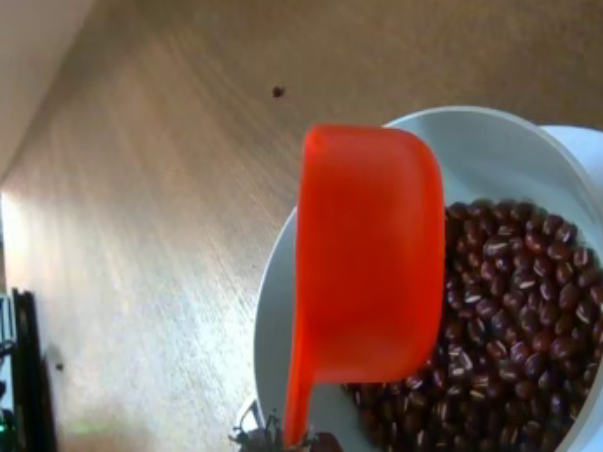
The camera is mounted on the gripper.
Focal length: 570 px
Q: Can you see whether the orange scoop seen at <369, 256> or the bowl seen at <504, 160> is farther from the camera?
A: the bowl
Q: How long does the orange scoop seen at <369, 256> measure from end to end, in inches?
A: 1.9in
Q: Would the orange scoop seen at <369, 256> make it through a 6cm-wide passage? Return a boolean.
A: true
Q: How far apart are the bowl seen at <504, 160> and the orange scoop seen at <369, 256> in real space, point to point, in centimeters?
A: 9.1cm
